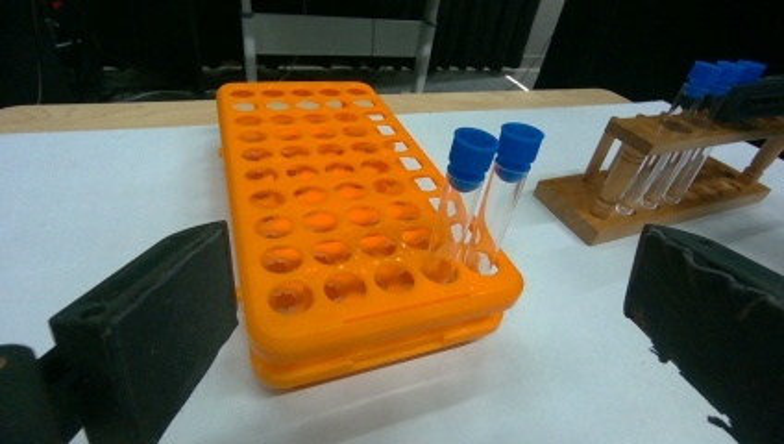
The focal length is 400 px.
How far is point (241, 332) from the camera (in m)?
0.20
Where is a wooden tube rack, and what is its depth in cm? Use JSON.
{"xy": [581, 197], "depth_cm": 31.8}
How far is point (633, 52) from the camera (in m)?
1.20
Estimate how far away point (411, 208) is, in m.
0.22
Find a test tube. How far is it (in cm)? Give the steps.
Position in the image: (474, 143)
Edges: (439, 201), (474, 209)
Size in the image = sqrt((474 - 439)^2 + (209 - 201)^2) = 36 px
Actual size: about 1.4 cm
Distance = focal length * actual size / size in the image = 400 * 1.4 / 36 = 15.6 cm
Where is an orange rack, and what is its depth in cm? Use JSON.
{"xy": [333, 178], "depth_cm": 23.1}
